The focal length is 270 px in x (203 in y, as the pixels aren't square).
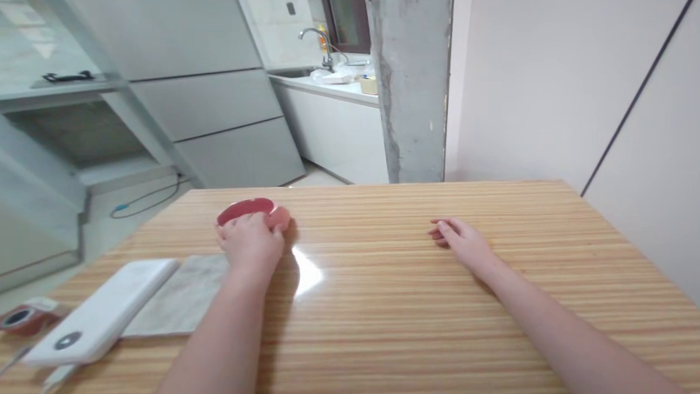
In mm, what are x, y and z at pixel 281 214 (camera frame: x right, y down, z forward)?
(-112, 34, 530)

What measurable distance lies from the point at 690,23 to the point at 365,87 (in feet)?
2.919

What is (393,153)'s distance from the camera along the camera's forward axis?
0.930 metres

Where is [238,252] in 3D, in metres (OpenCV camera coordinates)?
(-0.145, 0.094, 0.441)

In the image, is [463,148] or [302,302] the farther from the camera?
[463,148]

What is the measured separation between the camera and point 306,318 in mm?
412

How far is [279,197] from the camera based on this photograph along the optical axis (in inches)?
25.81

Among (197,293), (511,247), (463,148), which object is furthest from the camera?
(463,148)

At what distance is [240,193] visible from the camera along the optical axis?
0.714m

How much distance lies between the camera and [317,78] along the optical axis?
1220 mm

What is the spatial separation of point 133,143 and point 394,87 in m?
3.893

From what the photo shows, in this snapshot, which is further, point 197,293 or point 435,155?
point 435,155

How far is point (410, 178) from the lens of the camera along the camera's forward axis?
95.1cm

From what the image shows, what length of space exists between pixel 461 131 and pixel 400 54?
0.318 m

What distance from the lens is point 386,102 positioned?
772 millimetres

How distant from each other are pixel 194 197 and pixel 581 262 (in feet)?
2.566

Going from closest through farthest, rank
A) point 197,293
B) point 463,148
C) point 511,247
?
point 511,247
point 197,293
point 463,148

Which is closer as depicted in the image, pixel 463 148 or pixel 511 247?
pixel 511 247

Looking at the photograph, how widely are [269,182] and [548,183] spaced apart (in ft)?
5.121

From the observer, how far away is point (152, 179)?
2317 mm

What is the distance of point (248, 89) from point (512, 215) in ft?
4.670

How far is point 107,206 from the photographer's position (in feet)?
7.361

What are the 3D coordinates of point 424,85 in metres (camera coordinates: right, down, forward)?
(0.182, -0.371, 0.606)
